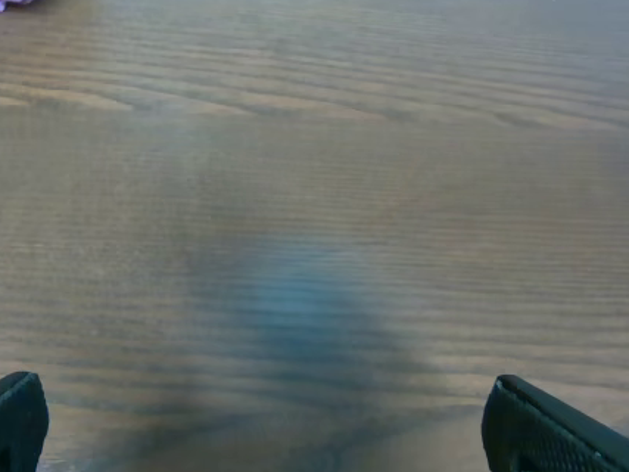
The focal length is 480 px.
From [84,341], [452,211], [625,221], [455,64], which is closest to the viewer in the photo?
[84,341]

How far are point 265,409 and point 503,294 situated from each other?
0.14 metres

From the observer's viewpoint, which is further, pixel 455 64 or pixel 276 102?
pixel 455 64

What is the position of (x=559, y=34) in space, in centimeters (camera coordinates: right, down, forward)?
(20.4, -16.9, 42.1)

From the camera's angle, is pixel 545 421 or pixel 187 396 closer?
pixel 545 421

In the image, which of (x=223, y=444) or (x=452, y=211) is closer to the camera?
(x=223, y=444)

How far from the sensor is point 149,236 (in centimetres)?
23.4

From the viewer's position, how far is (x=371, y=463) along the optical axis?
0.20m

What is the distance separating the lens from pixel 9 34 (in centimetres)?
30.2

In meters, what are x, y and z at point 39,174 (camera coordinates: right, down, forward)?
(-0.148, -0.033, 0.242)

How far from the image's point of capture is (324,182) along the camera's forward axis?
0.28 metres

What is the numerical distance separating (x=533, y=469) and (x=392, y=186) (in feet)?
0.69

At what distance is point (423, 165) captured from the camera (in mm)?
299

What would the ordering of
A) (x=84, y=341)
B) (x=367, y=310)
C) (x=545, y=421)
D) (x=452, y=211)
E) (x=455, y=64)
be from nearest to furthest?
1. (x=545, y=421)
2. (x=84, y=341)
3. (x=367, y=310)
4. (x=452, y=211)
5. (x=455, y=64)

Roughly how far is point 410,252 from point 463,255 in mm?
29

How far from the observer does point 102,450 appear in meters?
0.18

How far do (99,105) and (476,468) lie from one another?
274 millimetres

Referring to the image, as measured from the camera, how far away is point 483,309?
9.76 inches

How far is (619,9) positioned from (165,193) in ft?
1.50

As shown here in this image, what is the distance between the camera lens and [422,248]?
262 mm

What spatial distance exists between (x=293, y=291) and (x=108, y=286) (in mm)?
88

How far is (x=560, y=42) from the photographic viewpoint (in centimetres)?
41.5

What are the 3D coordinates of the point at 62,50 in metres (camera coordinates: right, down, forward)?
(-0.169, -0.124, 0.302)
